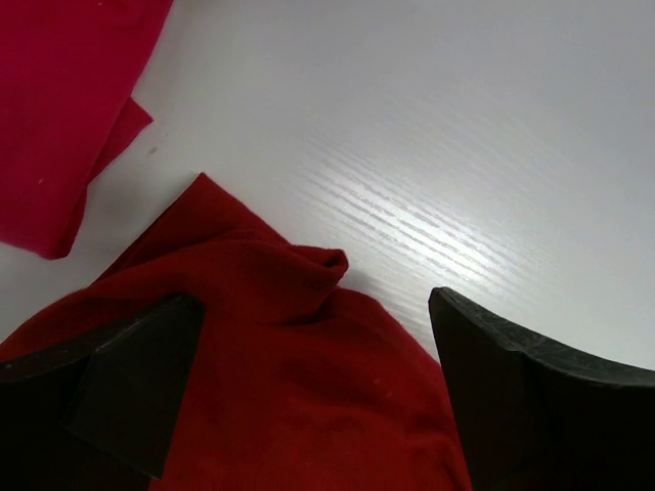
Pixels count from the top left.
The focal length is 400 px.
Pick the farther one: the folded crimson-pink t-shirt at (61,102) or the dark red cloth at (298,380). dark red cloth
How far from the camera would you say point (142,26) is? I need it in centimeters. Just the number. 14.4
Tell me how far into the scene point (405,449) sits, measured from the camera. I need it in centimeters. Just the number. 18.6
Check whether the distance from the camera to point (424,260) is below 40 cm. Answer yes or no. Yes
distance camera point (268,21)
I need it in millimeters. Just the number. 171
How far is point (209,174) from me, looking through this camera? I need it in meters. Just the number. 0.173
